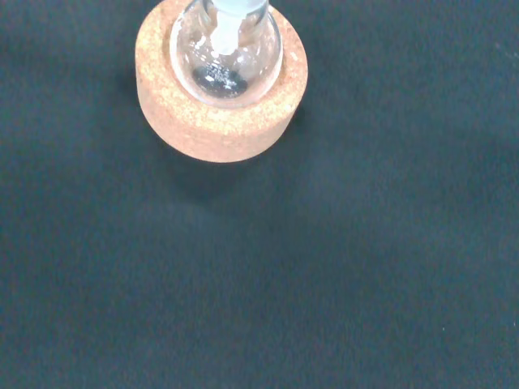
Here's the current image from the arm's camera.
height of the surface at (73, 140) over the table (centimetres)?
0.0 centimetres

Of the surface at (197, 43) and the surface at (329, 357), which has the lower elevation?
the surface at (329, 357)

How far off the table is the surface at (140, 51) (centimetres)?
2.8 centimetres

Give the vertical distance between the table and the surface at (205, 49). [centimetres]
3.9 centimetres

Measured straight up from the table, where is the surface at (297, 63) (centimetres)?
2.6 centimetres

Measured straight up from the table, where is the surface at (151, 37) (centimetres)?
2.9 centimetres

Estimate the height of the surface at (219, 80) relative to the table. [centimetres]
3.2 centimetres

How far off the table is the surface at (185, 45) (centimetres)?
3.4 centimetres

